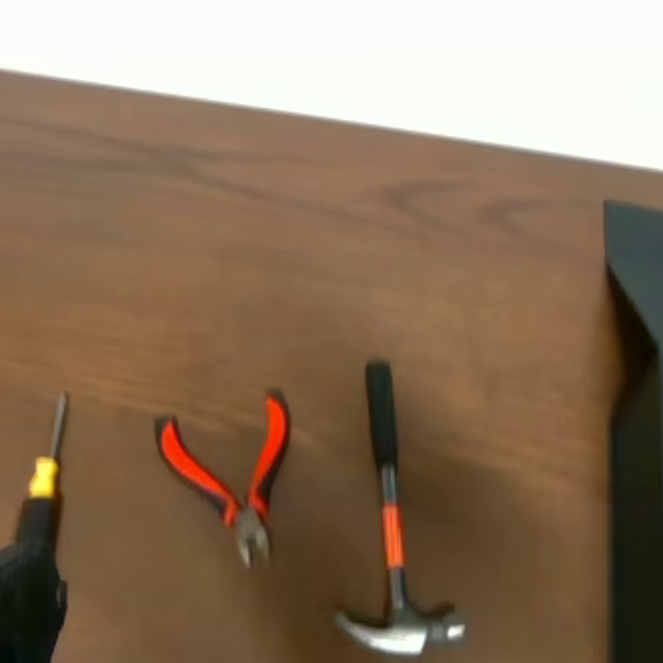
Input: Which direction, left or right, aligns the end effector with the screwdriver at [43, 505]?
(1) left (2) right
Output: (1) left
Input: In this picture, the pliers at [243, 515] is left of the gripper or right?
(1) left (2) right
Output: (1) left
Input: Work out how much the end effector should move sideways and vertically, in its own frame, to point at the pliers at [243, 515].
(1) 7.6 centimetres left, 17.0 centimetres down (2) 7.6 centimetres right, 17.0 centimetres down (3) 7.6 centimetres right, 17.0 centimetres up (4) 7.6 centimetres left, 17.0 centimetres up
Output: (1) 7.6 centimetres left, 17.0 centimetres down
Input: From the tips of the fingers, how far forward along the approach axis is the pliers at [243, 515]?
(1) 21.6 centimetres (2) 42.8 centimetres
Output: (1) 21.6 centimetres
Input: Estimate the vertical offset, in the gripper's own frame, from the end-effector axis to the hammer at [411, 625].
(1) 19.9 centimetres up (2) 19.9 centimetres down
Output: (2) 19.9 centimetres down
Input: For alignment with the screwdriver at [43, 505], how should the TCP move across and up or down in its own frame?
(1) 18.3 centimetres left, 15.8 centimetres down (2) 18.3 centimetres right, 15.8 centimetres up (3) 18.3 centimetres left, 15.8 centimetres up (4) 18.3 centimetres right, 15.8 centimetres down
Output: (1) 18.3 centimetres left, 15.8 centimetres down
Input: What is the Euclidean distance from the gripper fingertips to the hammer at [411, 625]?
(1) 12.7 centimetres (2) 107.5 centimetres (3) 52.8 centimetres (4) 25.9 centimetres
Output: (4) 25.9 centimetres
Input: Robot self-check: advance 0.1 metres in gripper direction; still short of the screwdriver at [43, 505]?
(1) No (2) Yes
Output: (2) Yes
